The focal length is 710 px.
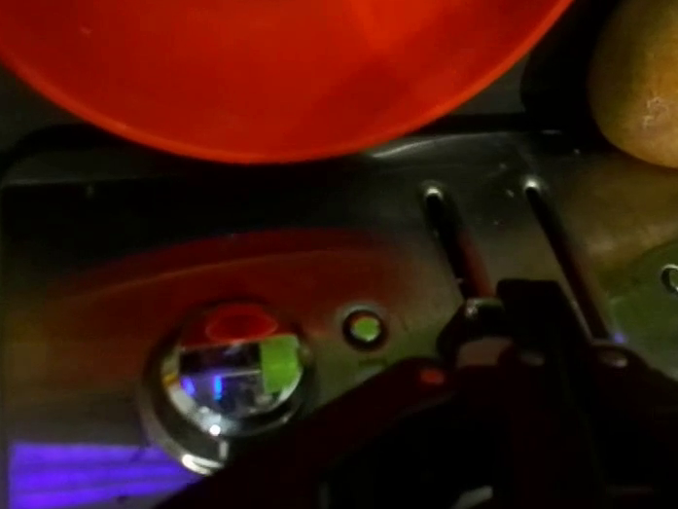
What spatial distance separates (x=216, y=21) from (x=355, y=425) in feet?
0.377

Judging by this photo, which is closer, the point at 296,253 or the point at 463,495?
the point at 463,495

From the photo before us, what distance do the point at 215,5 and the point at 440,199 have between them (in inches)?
3.12

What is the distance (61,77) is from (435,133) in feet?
0.375

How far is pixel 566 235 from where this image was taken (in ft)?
0.671

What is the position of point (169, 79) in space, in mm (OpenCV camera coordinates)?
(-38, -40, 167)

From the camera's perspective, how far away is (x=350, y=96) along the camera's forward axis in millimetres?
178

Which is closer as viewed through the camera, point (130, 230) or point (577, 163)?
point (130, 230)

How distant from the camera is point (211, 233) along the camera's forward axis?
18.6cm

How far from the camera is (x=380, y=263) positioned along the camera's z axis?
188mm

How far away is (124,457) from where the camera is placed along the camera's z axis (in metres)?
0.152

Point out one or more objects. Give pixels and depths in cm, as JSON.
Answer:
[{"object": "red bowl", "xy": [250, 34], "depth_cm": 18.2}, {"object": "small dark switch lever", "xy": [476, 315], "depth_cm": 17.0}]

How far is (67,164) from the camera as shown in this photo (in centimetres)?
19.2

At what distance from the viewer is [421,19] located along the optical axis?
0.179 m

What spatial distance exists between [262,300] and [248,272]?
1.2cm

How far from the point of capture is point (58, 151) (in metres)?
0.196

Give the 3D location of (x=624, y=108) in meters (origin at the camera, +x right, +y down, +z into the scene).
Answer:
(0.084, -0.043, 0.203)

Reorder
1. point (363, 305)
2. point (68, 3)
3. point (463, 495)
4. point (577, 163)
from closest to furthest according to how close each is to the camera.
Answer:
point (463, 495), point (68, 3), point (363, 305), point (577, 163)
